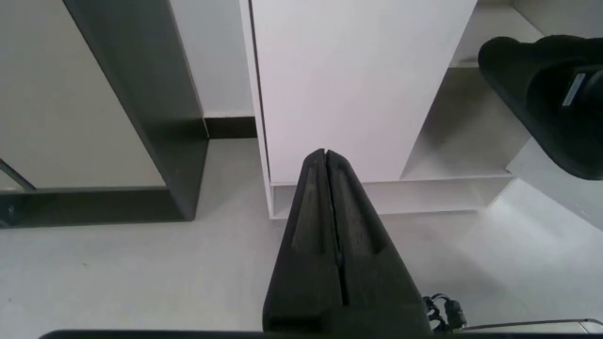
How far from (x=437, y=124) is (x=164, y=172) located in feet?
1.608

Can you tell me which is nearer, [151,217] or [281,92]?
[281,92]

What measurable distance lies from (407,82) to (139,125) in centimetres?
33.3

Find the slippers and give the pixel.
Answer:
(552,85)

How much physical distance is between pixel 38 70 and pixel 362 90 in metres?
0.351

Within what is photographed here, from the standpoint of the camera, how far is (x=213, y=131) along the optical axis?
0.713 m

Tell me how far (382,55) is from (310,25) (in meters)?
0.084

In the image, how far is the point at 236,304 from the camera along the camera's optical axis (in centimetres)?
50.6

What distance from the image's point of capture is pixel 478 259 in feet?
1.846

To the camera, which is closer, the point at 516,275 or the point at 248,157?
the point at 516,275

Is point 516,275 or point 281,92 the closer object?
point 281,92

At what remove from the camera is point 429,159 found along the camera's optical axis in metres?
0.537

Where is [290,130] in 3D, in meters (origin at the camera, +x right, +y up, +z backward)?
(-0.013, 0.058, -0.405)

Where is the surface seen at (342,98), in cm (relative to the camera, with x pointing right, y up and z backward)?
(5.0, 9.1, -36.6)

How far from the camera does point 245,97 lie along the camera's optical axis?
25.81 inches

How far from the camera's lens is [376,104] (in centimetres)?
37.5

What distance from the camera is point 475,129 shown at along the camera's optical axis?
574mm

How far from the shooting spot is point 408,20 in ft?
0.967
